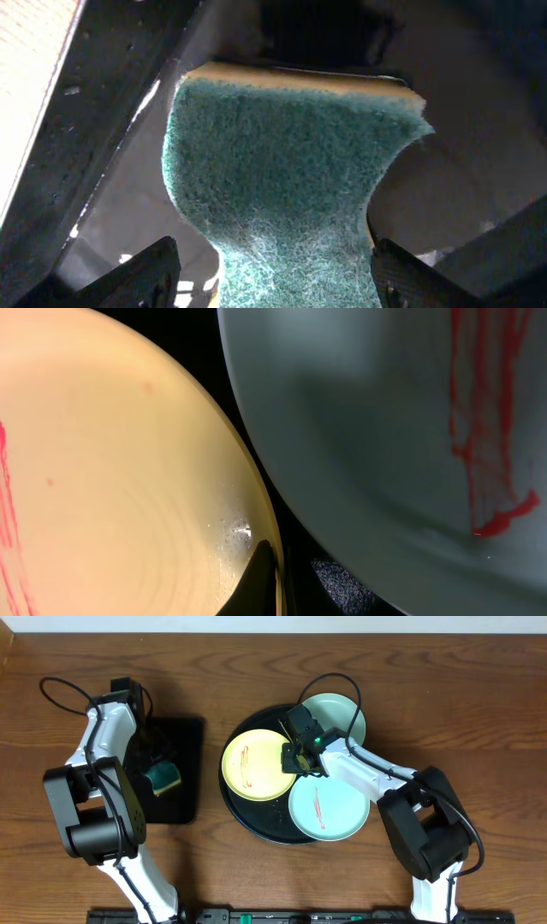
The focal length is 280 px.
finger-to-green sponge at (x=282, y=171) gap (mm) = 34
